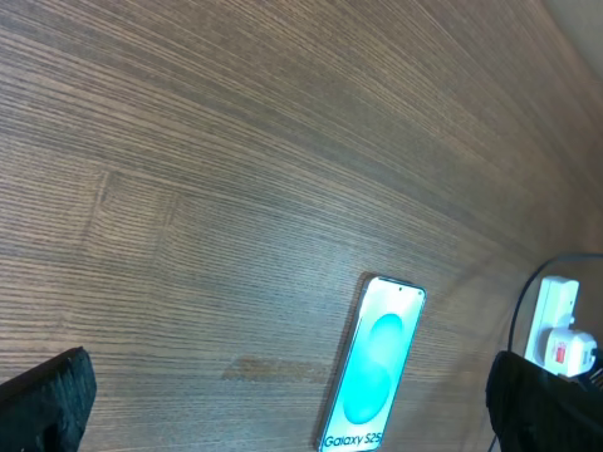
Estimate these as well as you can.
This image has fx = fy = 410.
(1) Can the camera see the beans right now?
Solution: no
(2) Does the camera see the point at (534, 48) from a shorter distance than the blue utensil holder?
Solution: There isn't a blue utensil holder in this view.
